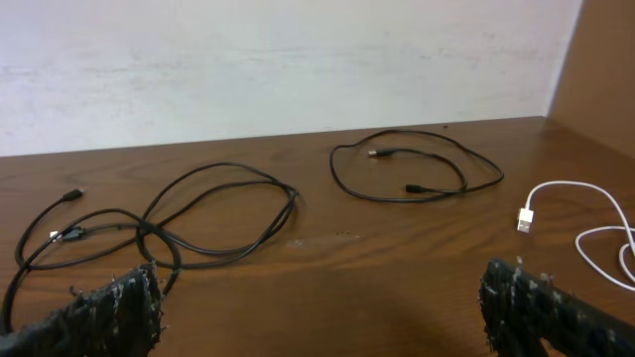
Exercise: find the lateral displacement from the fingertips to the plug at (526, 214). I need it in cm. 23.8 right
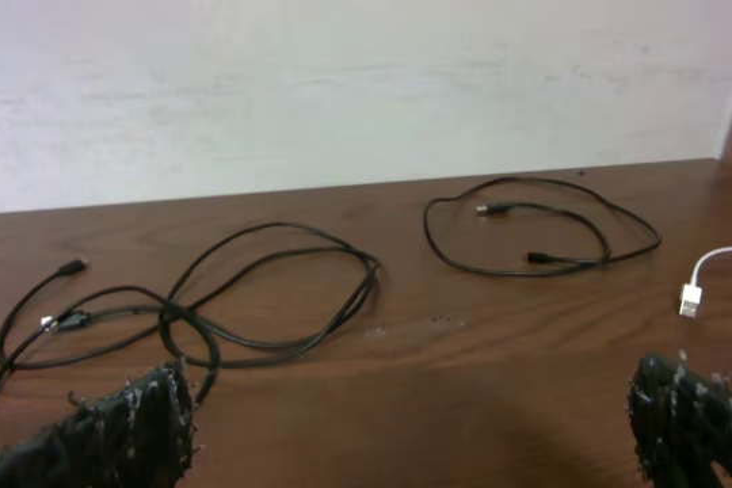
Exercise: find the lateral displacement from the fingertips to the plug at (692, 293). I need it in cm. 23.8 right
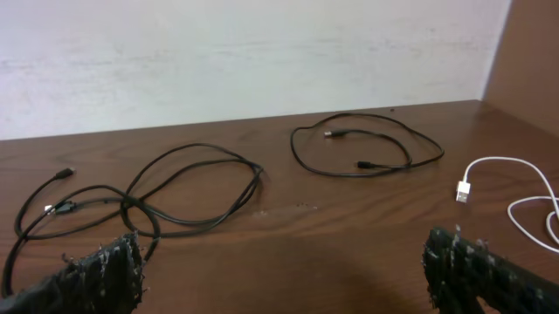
Exercise: find the lateral displacement from the fingertips to the plug at (463, 188). I need it in cm. 23.7 right
